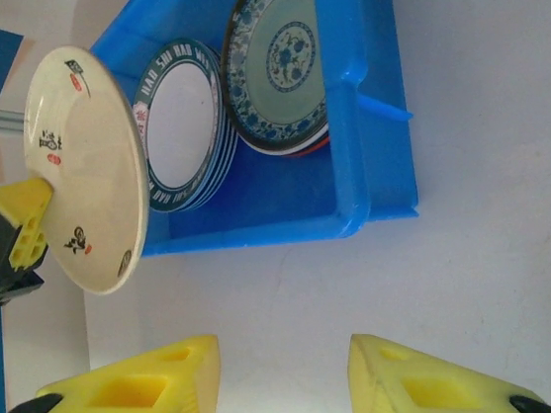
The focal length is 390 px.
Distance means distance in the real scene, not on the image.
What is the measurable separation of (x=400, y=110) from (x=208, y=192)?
209 mm

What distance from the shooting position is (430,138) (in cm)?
25.7

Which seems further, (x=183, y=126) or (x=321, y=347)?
(x=183, y=126)

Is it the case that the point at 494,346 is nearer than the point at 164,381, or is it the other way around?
the point at 164,381

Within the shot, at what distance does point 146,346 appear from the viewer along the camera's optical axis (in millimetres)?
552

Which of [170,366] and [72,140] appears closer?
[170,366]

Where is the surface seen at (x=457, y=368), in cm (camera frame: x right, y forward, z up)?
(3.4, 7.2, -3.0)

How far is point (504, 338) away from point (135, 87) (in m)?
0.454

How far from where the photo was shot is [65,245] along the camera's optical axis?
0.914ft

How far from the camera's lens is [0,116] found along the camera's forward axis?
0.743m

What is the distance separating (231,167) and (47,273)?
1.821ft

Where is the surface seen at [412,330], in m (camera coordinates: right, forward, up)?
(0.094, 0.264, -0.086)

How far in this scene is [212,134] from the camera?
14.93 inches

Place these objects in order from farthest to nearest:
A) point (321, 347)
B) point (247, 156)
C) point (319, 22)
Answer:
point (247, 156) > point (321, 347) > point (319, 22)

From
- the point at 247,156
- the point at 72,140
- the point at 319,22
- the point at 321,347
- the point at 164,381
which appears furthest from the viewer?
the point at 247,156

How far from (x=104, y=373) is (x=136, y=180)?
0.525 ft

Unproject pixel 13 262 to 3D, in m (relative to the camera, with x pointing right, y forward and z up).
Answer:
(-0.184, 0.271, -0.039)

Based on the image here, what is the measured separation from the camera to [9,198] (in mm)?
267

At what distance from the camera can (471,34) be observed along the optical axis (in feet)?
0.784

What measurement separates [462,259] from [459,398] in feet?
0.631

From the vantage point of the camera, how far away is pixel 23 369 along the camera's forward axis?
690 mm

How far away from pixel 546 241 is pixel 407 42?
0.157 meters

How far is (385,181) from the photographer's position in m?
0.224
